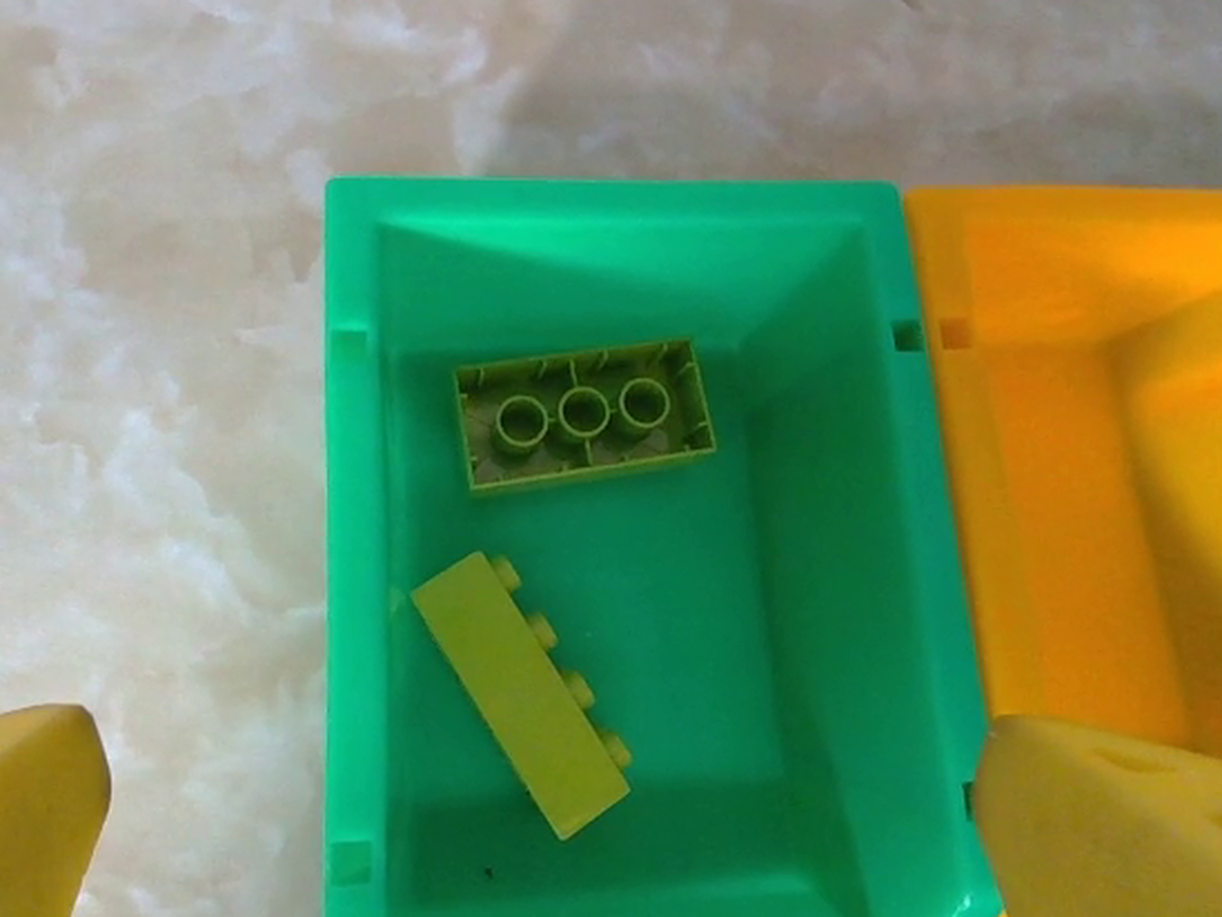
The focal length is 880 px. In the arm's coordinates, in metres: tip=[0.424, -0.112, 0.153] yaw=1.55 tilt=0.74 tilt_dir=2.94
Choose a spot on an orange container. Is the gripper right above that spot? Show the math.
Orange container: pixel (1094, 312)
Where the gripper would land: (452, 710)
Gap right in the picture ≈ 0.173 m
Gap up in the picture ≈ 0.108 m
Picture right, in the arm's axes = (cos(yaw), sin(yaw)) = (cos(1.55), sin(1.55)) = (0.021, 1.000)
Picture up, in the arm's axes = (-sin(yaw), cos(yaw)) = (-1.000, 0.021)
Move = gap right × picture right + gap up × picture up = 0.173 × (0.021, 1.000) + 0.108 × (-1.000, 0.021) = (-0.104, 0.175) m
Target = tip + move = (0.424, -0.112) + (-0.104, 0.175) = (0.320, 0.063) m
Length of the move = √((-0.104)² + 0.175²) = 0.204 m
Lined up (within 0.02 m)? 0.204 ≥ 0.02, so no
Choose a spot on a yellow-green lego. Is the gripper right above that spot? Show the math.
Yellow-green lego: pixel (570, 762)
Where the gripper would land: (452, 710)
Gap right in the picture ≈ 0.023 m
Gap up in the picture ≈ -0.010 m
Picture right, in the arm's axes = (cos(yaw), sin(yaw)) = (cos(1.55), sin(1.55)) = (0.021, 1.000)
Picture up, in the arm's axes = (-sin(yaw), cos(yaw)) = (-1.000, 0.021)
Move = gap right × picture right + gap up × picture up = 0.023 × (0.021, 1.000) + (-0.010) × (-1.000, 0.021) = (0.010, 0.023) m
Target = tip + move = (0.424, -0.112) + (0.010, 0.023) = (0.434, -0.089) m
Length of the move = √(0.010² + 0.023²) = 0.025 m
Lined up (within 0.02 m)? 0.025 ≥ 0.02, so no
